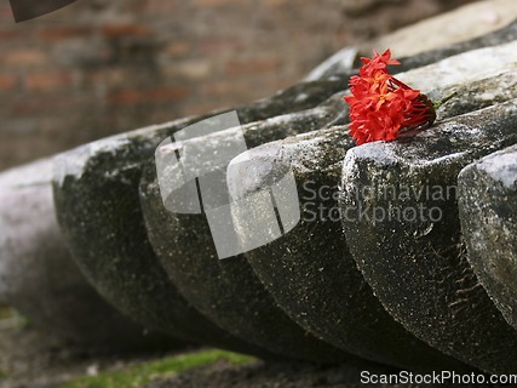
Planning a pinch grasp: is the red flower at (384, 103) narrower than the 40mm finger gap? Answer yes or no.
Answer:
no
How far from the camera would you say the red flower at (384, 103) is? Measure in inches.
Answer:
approximately 55.2in
